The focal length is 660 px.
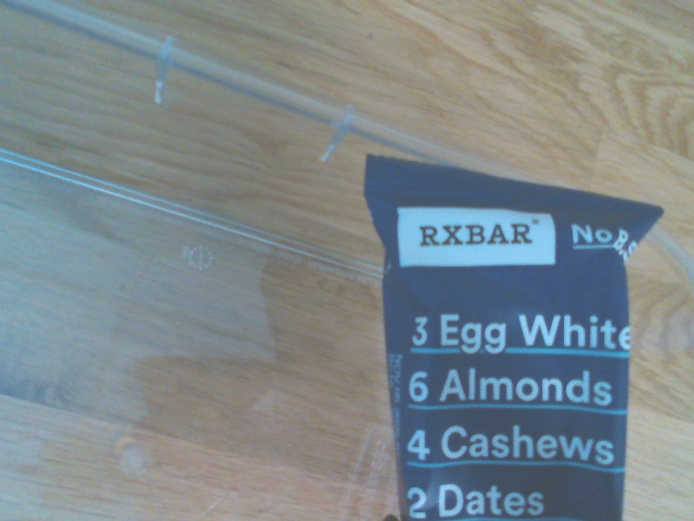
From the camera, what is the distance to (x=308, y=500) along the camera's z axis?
208 mm

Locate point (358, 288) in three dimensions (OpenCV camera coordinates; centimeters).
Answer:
(0.3, 1.1, 22.2)

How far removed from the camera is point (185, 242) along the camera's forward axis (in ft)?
0.68

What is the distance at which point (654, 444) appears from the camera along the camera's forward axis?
0.809ft

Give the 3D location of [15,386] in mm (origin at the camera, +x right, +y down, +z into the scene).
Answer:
(-95, 38, 189)

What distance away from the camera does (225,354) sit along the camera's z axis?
0.21 m

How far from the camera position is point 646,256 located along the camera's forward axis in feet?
0.84

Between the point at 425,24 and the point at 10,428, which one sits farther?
the point at 425,24

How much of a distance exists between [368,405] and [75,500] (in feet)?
0.30

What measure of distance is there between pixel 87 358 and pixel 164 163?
64 mm

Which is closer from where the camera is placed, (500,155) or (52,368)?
(52,368)

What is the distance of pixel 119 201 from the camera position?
0.668ft

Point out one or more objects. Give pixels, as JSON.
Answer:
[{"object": "wrapper", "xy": [509, 359]}]

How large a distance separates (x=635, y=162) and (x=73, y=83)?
206 mm

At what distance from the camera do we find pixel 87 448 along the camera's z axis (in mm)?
192

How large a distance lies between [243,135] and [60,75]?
0.06m

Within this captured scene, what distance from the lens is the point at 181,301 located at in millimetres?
205
